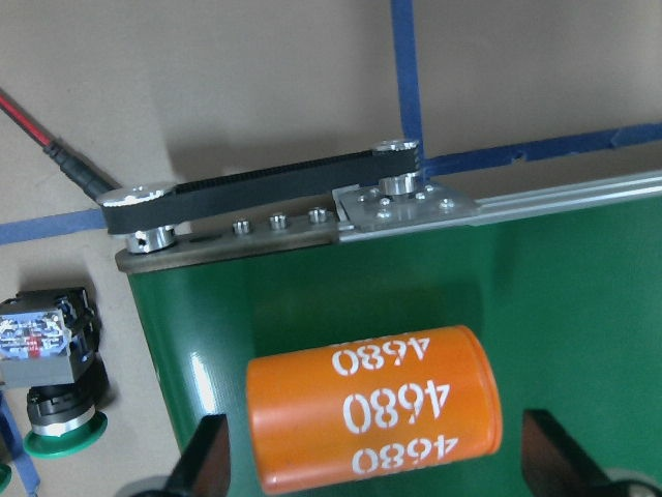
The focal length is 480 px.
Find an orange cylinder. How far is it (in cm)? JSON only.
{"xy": [362, 409], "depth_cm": 15.4}
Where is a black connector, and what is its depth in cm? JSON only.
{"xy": [93, 185], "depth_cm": 22.1}
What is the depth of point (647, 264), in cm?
19.1
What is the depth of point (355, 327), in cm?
18.6
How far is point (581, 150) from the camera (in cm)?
24.8
